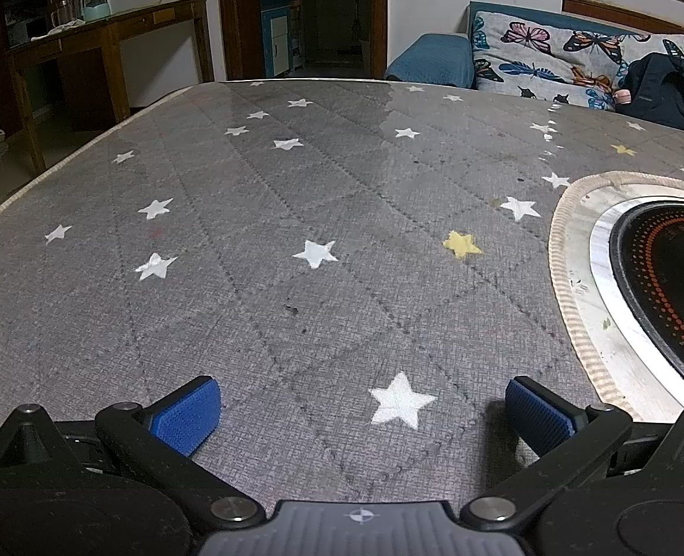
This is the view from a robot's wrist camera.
The photo places the surface at (384, 157) at a depth of 305 mm.
In this image, the depth of the surface at (541, 145) is roughly 326 mm.
Looking at the surface at (115, 312) and the surface at (271, 141), the one further back is the surface at (271, 141).
Seen from the camera, the surface at (43, 324) lies at a depth of 180 mm.
The camera is separated from the surface at (133, 40) by 1926 mm.
